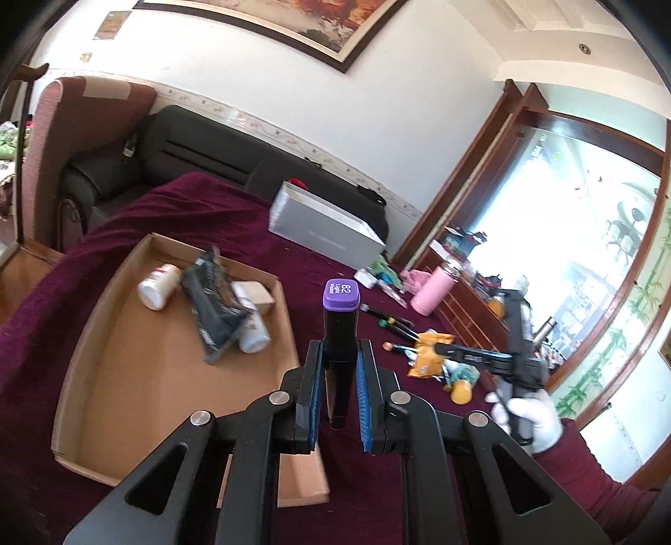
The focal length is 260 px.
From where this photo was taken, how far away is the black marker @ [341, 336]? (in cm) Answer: I'd say 10 centimeters.
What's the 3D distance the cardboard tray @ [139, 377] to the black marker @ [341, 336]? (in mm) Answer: ~195 millimeters
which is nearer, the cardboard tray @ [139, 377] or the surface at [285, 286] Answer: The cardboard tray @ [139, 377].
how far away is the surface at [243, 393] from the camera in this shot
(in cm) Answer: Maybe 23 centimeters.
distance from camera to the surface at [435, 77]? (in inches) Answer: It's about 55 inches away.
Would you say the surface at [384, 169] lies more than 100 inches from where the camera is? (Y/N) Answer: N
